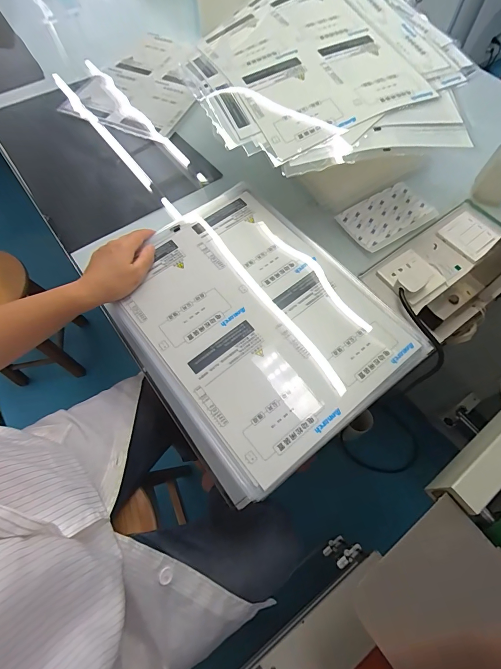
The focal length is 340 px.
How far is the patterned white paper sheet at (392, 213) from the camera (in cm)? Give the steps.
Edge pixels: (349, 236), (420, 197)
True span ≈ 15.1 cm
Apparent span = sqrt((420 - 349)^2 + (236 - 197)^2) = 81 px
Distance = focal length * true span / apparent span = 340 * 15.1 / 81 = 63.4 cm
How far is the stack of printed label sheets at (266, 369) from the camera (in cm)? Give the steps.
Edge pixels: (160, 230), (337, 434)
True span ≈ 38.0 cm
Apparent span = sqrt((337 - 160)^2 + (434 - 230)^2) = 270 px
Distance = focal length * true span / apparent span = 340 * 38.0 / 270 = 47.9 cm
